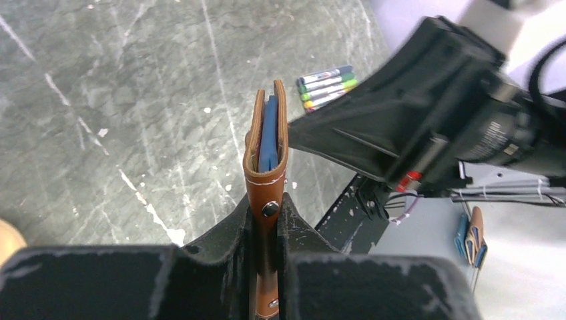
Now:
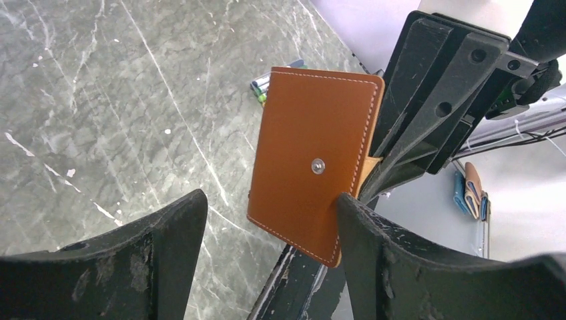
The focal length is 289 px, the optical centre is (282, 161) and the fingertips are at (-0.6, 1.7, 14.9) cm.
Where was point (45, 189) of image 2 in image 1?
[74, 144]
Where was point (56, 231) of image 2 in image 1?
[75, 192]
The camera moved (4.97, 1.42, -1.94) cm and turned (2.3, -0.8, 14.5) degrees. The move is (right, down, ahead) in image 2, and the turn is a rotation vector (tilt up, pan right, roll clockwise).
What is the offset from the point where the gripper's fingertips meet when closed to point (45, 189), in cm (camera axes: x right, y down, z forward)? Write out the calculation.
In image 1: (74, 144)
Lens distortion: small
Without the rotation = (74, 144) rotated by (-2.3, 0.8, -14.5) degrees = (83, 207)
Parallax in x = 83 − 45 = 38 px
Pixels from centre = 83 − 282 = -199 px
Depth = (focal length × move right − pixels from centre × move ahead) ÷ parallax = (289 × 4.97 − (-199) × (-1.94)) ÷ 38 = (1436.33 − 386.06) ÷ 38 = 1050.27 ÷ 38 = 27.6 cm
Right of the camera ≈ -22.9 cm
Down from the camera ≈ 2.7 cm
Offset = (right, down, depth) − fingertips = (-22.9, 2.7, 27.6) − (-0.6, 1.7, 14.9) = (-22.3, 1.0, 12.7) cm
Would the fingertips close on that exact spot? no
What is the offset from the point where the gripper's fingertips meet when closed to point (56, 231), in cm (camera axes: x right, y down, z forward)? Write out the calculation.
In image 1: (75, 192)
Lens distortion: small
Without the rotation = (75, 192) rotated by (-2.3, 0.8, -14.5) degrees = (95, 254)
Parallax in x = 95 − 56 = 39 px
Pixels from centre = 95 − 282 = -187 px
Depth = (focal length × move right − pixels from centre × move ahead) ÷ parallax = (289 × 4.97 − (-187) × (-1.94)) ÷ 39 = (1436.33 − 362.78) ÷ 39 = 1073.55 ÷ 39 = 27.5 cm
Right of the camera ≈ -21.8 cm
Down from the camera ≈ 6.8 cm
Offset = (right, down, depth) − fingertips = (-21.8, 6.8, 27.5) − (-0.6, 1.7, 14.9) = (-21.2, 5.1, 12.6) cm
Would the fingertips close on that exact spot? no
